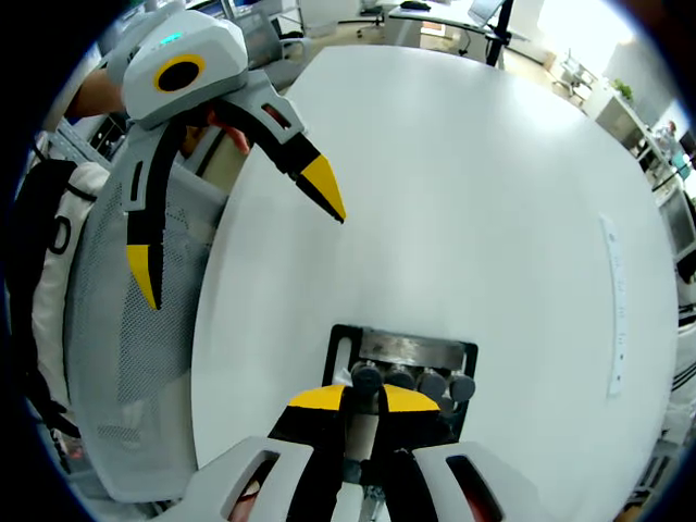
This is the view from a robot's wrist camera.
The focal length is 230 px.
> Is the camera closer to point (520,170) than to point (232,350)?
No
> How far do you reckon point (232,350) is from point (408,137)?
~33 centimeters
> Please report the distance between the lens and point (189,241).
~23 centimeters
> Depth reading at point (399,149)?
~25 centimeters
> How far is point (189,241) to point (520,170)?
~45 centimeters
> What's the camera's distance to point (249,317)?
~22 centimeters
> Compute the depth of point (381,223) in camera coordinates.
~23 centimeters
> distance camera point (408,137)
~26 centimeters
